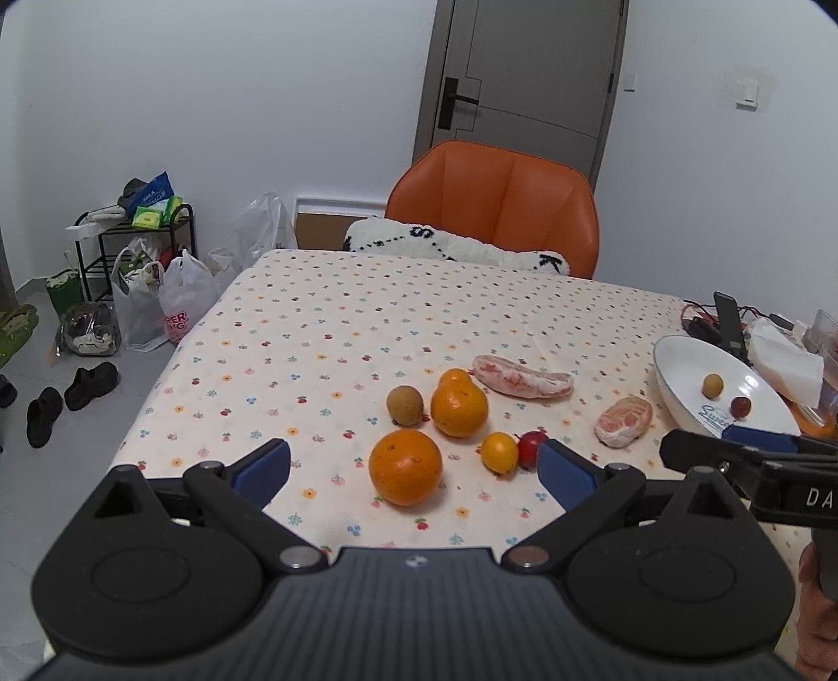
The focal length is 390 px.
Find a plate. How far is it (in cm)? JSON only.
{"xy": [685, 360], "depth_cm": 36.4}
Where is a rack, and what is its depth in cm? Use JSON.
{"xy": [178, 221], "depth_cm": 143.4}
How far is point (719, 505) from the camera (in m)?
0.07
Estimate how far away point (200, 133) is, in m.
1.36
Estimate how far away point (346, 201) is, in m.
1.63
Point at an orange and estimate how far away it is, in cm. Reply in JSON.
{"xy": [406, 462], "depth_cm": 20.2}
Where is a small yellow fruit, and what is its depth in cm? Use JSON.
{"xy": [498, 450], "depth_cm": 23.8}
